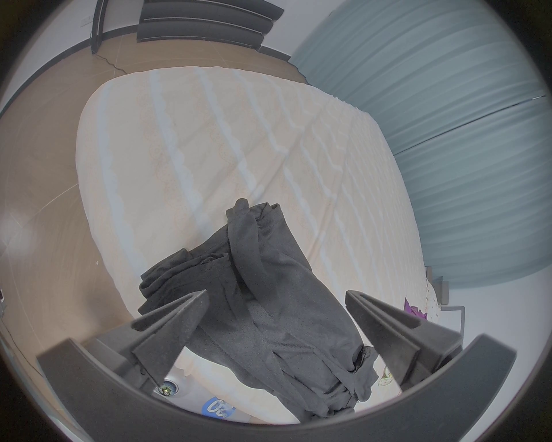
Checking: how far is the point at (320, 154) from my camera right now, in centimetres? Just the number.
28.7
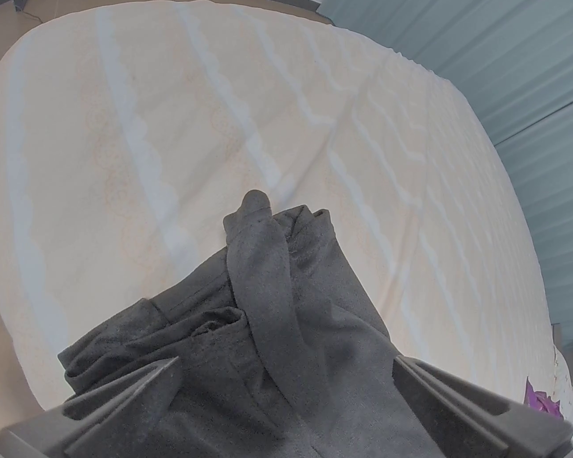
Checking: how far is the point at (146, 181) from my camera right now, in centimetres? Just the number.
11.5
